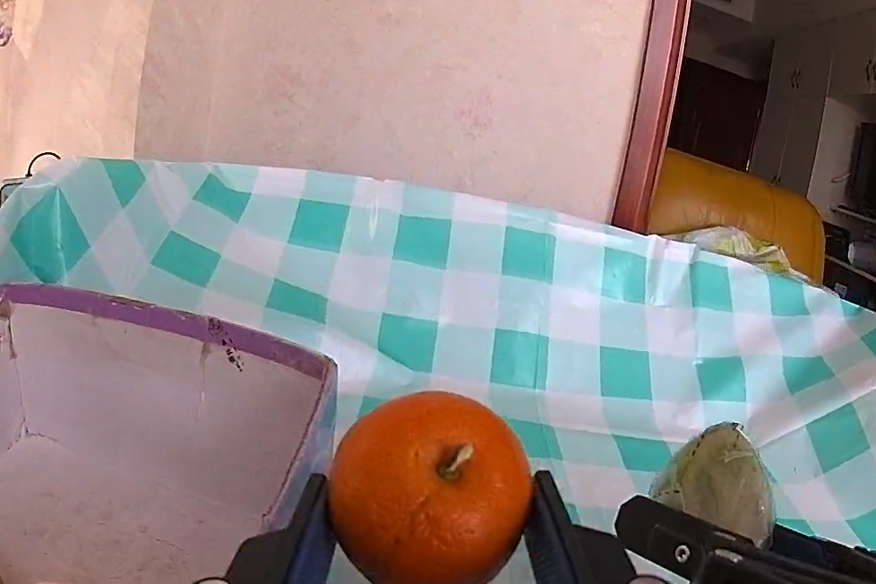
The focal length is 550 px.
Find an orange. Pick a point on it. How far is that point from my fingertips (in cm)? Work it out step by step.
Where the fingertips would meet: pixel (432, 497), depth ~ 13.1 cm
Orange: pixel (432, 492), depth ~ 9.8 cm
Forward = object depth - fingertip depth = 9.8 - 13.1 = -3.3 cm
Right of the fingertips ~ 0.0 cm
Down from the fingertips ~ -1.0 cm
Total distance = sqrt(forward**2 + right**2 + down**2) = sqrt((-3.3)**2 + 0.0**2 + (-1.0)**2) = 3.4 cm
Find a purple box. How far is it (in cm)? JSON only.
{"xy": [166, 320], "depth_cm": 29.1}
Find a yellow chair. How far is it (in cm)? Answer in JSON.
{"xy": [741, 208], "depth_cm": 141.6}
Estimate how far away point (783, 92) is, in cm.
308.2
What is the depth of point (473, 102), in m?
0.889
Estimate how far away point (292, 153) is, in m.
0.965
